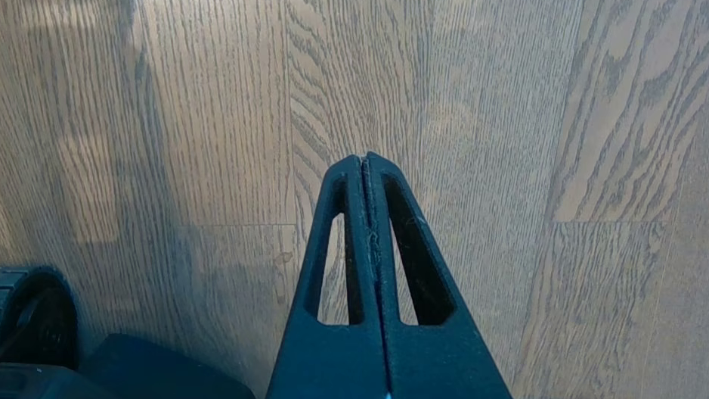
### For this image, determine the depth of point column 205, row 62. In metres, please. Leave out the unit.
0.42

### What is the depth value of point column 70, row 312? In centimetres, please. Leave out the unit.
51

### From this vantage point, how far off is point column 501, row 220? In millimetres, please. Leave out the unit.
491

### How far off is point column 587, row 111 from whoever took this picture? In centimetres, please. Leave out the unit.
45

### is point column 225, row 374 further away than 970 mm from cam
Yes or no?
no

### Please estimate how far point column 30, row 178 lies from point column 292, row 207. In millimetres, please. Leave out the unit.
264

